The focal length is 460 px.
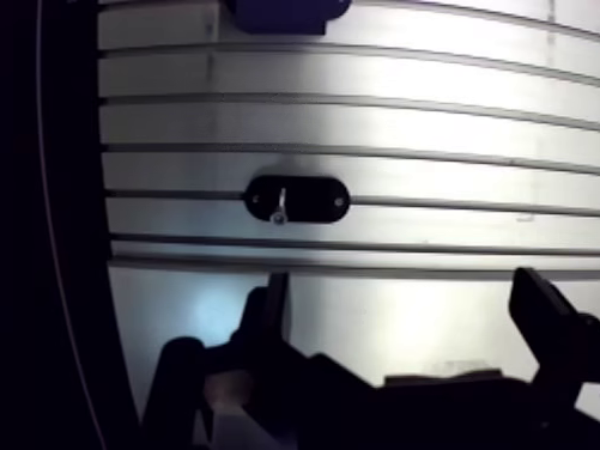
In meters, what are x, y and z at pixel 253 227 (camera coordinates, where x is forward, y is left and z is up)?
(0.476, 0.048, -0.003)

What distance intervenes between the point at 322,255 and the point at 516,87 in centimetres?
26.9

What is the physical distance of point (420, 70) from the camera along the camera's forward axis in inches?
16.38

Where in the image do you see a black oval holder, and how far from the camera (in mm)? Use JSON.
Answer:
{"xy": [320, 200], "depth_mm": 450}

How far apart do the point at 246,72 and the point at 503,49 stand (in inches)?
10.12

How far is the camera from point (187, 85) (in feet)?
1.414

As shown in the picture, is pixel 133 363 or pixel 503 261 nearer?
pixel 503 261

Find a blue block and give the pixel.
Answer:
(283, 12)

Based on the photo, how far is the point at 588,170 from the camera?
44.2cm

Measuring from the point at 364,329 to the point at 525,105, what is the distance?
30.0 cm

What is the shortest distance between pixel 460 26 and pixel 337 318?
33.5 cm

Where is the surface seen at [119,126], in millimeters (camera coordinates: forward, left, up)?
(446, 189, 103)

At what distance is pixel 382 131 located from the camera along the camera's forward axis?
438mm

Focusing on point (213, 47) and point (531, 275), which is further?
point (213, 47)

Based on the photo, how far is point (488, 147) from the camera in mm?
437

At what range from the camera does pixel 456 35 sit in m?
0.402

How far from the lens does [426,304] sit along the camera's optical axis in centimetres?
48.9

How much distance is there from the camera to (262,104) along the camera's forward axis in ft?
1.427

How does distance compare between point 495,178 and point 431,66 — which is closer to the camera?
point 431,66
